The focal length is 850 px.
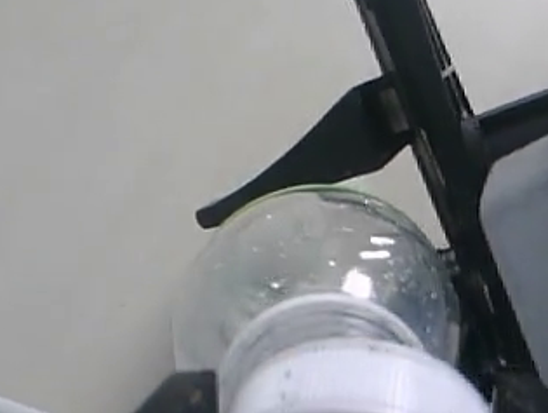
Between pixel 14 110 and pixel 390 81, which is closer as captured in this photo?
pixel 390 81

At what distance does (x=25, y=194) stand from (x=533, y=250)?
0.25m

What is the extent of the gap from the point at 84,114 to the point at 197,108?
0.160 ft

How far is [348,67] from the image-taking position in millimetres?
415

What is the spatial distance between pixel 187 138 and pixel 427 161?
16.5 centimetres

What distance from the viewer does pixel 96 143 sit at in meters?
0.38

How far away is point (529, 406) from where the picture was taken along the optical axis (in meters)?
0.10

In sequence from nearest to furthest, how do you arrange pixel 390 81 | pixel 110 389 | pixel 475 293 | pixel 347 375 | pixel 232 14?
pixel 347 375 < pixel 475 293 < pixel 390 81 < pixel 110 389 < pixel 232 14

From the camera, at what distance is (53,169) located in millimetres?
374

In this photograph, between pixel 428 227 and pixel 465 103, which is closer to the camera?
pixel 465 103

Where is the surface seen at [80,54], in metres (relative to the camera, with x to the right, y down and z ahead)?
(-0.086, -0.068, 0.397)

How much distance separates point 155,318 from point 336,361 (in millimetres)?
255

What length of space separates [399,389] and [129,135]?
29.8 centimetres

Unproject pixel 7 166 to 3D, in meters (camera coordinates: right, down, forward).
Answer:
(-0.110, -0.017, 0.372)

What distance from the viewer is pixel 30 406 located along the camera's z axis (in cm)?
33.3

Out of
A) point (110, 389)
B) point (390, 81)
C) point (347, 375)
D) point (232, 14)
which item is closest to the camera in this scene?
point (347, 375)

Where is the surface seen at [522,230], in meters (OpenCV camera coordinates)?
(0.053, 0.005, 0.178)

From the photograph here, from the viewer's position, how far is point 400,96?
249mm

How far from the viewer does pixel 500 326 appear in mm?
224

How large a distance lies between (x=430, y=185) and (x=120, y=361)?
0.519 feet

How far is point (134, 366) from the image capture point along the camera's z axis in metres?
0.34

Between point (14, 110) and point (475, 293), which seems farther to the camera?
point (14, 110)

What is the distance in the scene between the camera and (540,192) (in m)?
0.17
